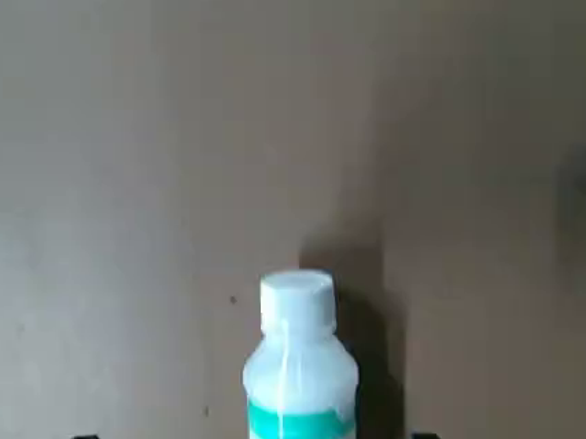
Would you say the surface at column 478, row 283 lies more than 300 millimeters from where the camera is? Nope.
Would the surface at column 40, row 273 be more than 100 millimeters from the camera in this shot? Yep.
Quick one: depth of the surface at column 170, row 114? 219 millimeters.
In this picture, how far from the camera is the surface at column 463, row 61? 205 millimeters.
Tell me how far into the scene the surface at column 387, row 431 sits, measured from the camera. 232 millimeters.
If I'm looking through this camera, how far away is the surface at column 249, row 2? 210 millimeters.
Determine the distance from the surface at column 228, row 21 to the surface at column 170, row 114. 43 millimeters.
